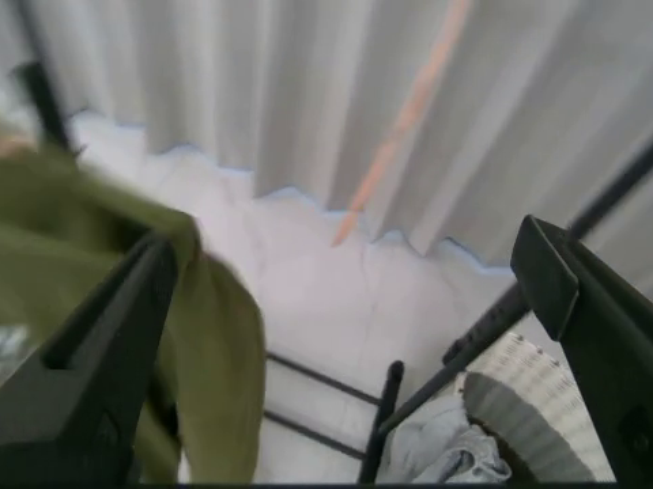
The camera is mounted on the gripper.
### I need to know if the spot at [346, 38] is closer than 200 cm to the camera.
yes

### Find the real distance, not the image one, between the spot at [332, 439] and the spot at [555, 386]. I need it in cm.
About 51.8 cm.

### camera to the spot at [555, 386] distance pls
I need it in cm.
Its depth is about 81.9 cm.

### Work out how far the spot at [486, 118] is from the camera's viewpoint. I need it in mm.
That's 1048 mm.

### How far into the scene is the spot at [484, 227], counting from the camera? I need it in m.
Depth: 1.336 m.

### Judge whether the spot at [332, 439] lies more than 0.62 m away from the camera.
yes

